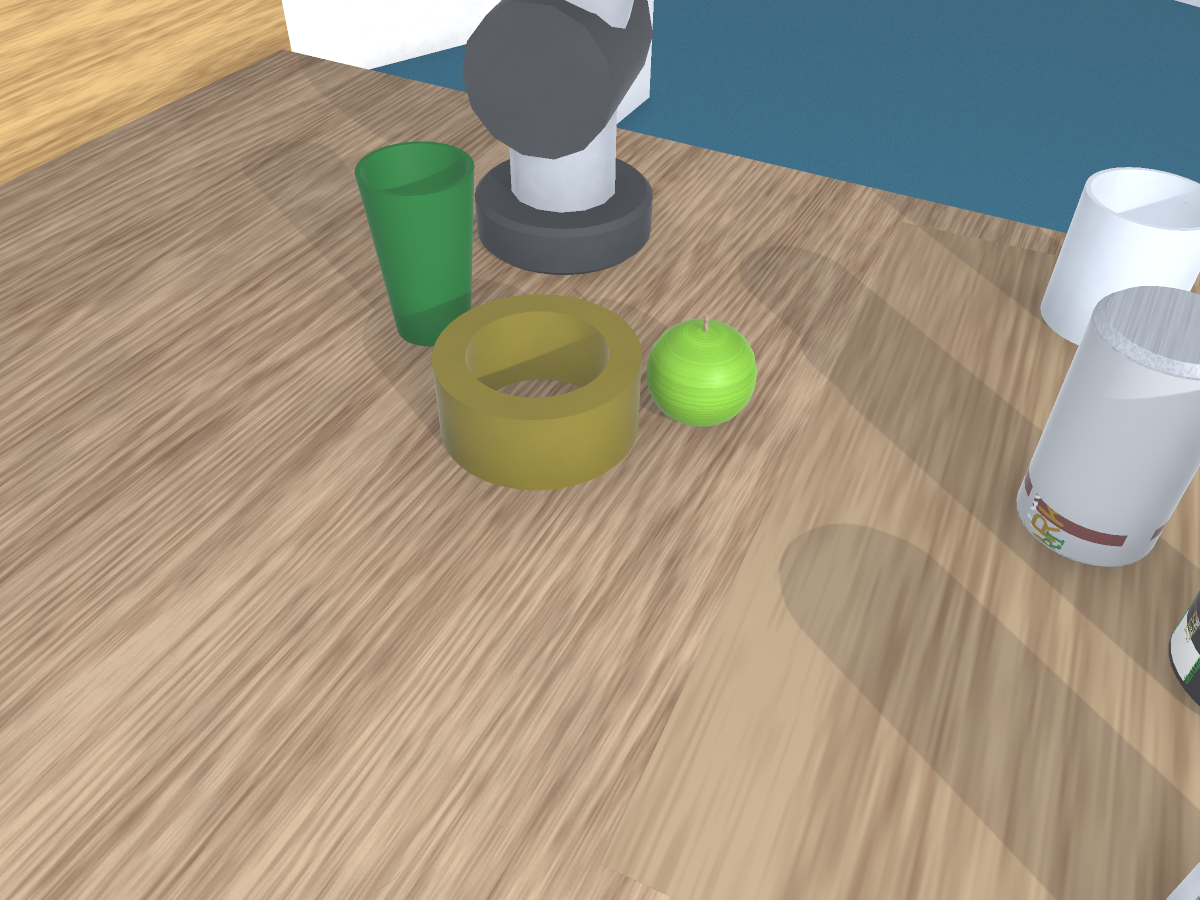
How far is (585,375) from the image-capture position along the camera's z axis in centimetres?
57.0

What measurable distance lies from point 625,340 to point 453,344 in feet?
0.301

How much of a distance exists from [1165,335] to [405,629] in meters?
0.350

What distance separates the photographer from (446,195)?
536mm

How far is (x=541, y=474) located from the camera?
0.507m

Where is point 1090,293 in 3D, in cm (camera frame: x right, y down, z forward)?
(29.4, -9.4, 59.3)

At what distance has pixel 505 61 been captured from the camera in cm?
58.5

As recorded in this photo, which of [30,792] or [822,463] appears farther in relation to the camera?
[822,463]

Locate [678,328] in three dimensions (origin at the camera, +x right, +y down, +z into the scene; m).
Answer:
(0.042, -0.065, 0.533)

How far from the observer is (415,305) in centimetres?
58.3

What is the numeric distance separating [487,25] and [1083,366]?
1.228 ft

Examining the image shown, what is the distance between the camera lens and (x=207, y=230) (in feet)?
2.318

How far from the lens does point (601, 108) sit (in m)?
0.589

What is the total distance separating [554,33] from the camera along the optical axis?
567 mm

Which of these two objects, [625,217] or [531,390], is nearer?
[531,390]

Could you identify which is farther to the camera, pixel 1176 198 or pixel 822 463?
pixel 1176 198

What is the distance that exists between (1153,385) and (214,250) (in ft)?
1.900
